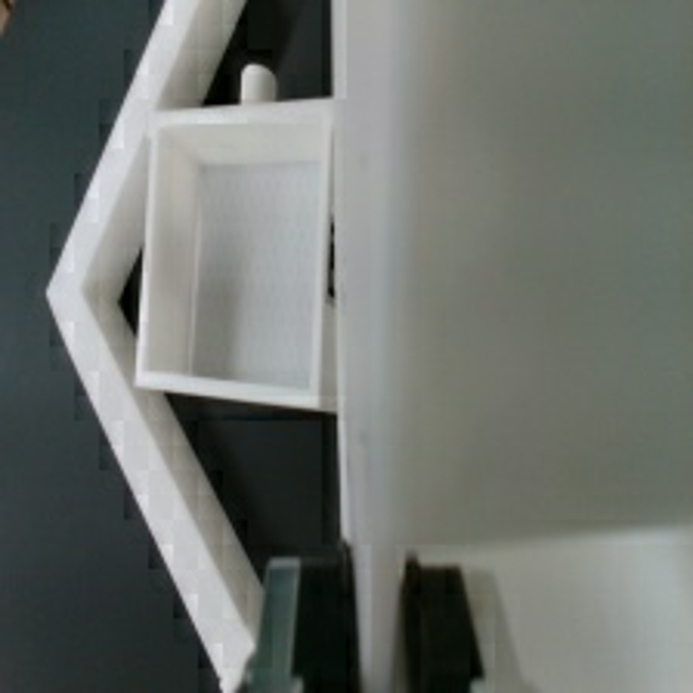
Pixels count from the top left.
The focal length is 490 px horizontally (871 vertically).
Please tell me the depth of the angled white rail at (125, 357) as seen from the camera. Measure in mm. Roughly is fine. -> Roughly 284 mm.
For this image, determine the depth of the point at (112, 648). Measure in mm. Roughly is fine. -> Estimated at 296 mm.
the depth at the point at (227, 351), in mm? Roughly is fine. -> Maybe 283 mm.
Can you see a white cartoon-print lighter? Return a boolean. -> False
